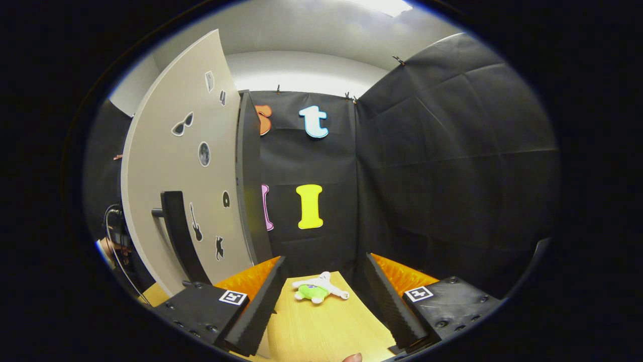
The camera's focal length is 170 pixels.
[request] Based on this photo, what's the distance between the spot at [395, 253] and the spot at [357, 220] (cm)?
[reply] 40.2 cm
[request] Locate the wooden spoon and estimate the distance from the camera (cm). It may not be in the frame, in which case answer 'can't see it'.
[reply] can't see it
[request] What's the z-distance of the small plush toy @ [319, 289] from the camera (cm)? It may not be in the frame, in which case answer 'can't see it'.
[reply] 55.4 cm
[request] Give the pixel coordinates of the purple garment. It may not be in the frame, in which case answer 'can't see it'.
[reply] can't see it
[request] So how far away from us is the spot at [322, 149] in this picture (cm)?
[reply] 101.6 cm
